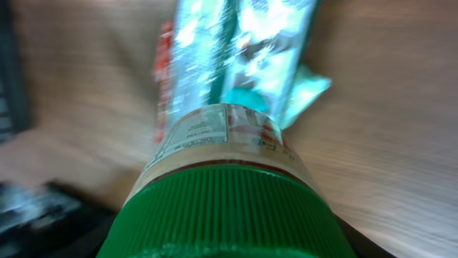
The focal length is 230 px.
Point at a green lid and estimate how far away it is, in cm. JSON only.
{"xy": [225, 211], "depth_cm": 5.5}
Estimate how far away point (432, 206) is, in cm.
24.3
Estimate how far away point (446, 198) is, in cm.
23.6
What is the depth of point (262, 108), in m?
0.241
